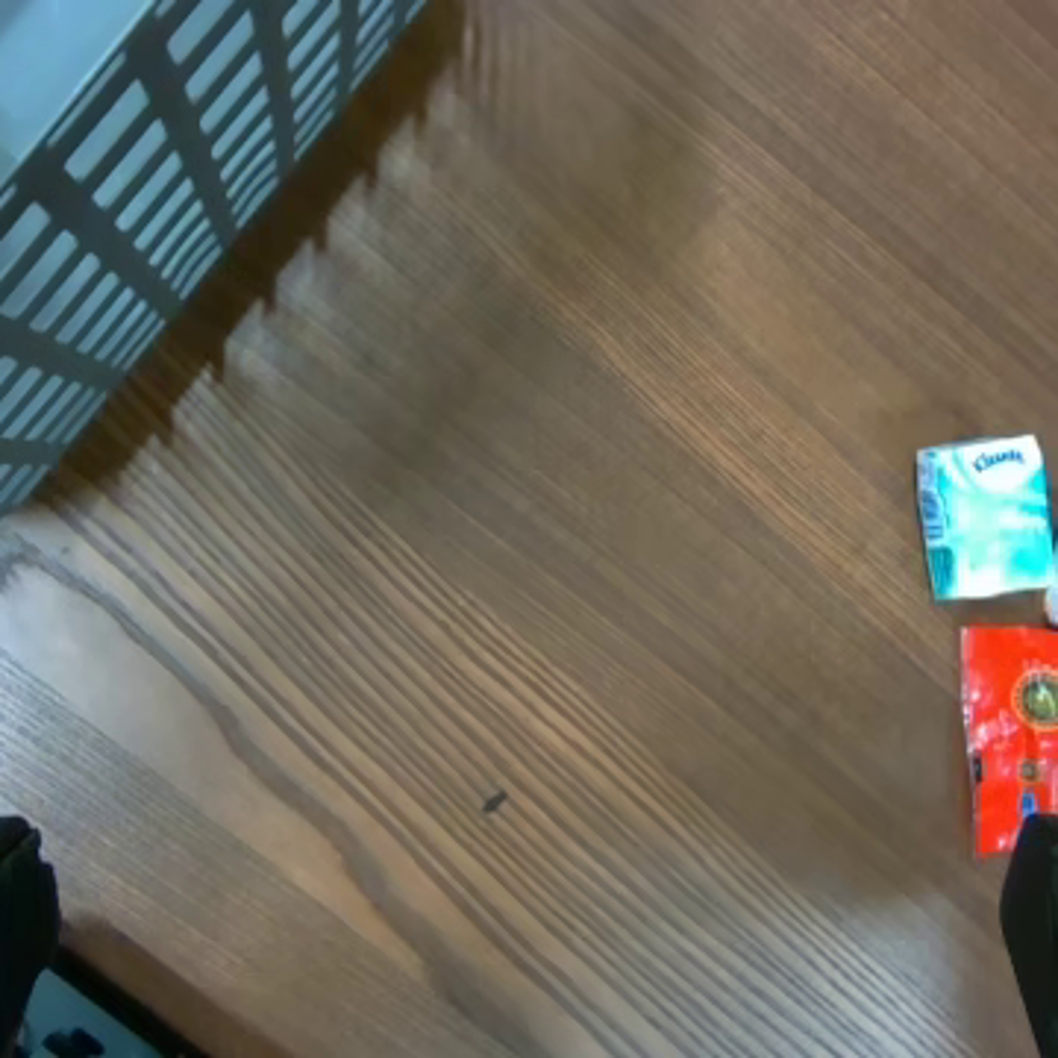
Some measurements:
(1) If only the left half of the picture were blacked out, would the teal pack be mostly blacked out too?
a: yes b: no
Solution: b
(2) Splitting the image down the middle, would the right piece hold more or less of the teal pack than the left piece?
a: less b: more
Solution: b
